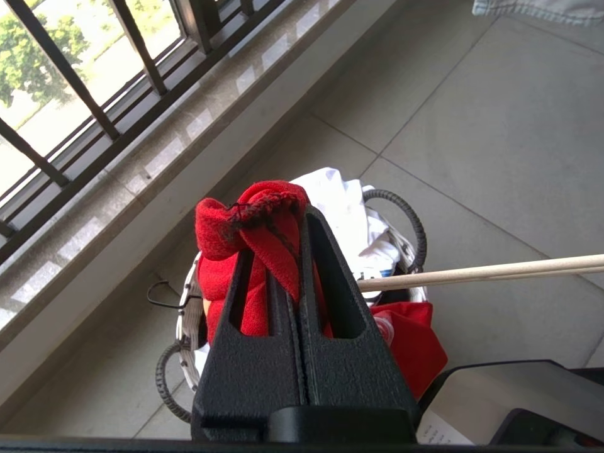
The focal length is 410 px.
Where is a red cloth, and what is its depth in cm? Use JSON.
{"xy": [402, 318], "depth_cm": 54.7}
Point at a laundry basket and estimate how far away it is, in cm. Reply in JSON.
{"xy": [190, 328], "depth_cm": 63.1}
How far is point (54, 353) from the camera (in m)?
0.904
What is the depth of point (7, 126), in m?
0.601
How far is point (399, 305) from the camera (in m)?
0.579
